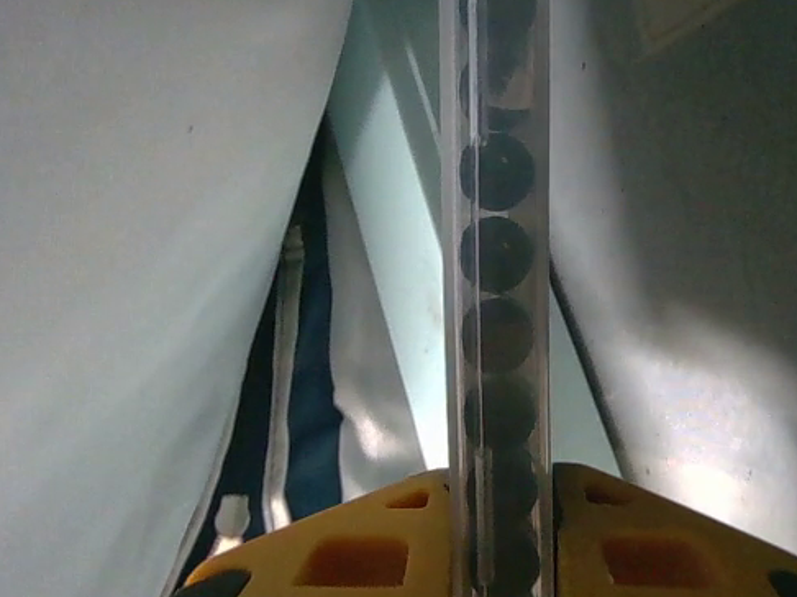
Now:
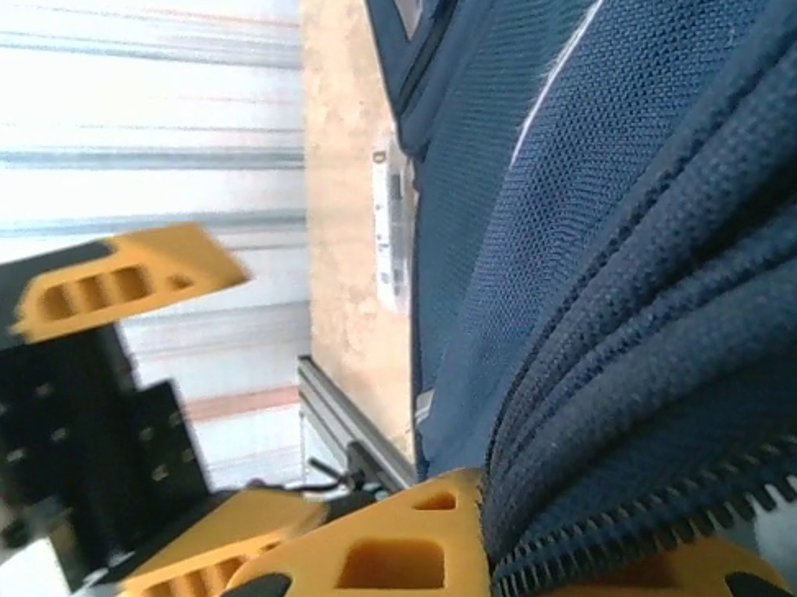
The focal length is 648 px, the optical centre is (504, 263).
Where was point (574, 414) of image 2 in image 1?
moved
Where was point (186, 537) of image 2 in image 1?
out of view
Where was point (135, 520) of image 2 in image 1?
out of view
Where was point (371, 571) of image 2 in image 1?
on the gripper
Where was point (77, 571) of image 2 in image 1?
out of view
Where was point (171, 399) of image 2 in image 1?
out of view
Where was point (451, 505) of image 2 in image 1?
on the gripper
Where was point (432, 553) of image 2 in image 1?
on the gripper
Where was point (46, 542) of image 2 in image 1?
out of view
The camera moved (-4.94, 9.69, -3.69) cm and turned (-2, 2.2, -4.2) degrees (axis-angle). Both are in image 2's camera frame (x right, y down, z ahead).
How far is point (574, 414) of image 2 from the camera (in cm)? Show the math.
Same point in image 1: it moved, so can't triangulate
Depth ≈ 6.0 cm
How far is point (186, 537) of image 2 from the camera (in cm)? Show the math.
Same point in image 1: out of view, so can't triangulate
Depth ≈ 22.9 cm
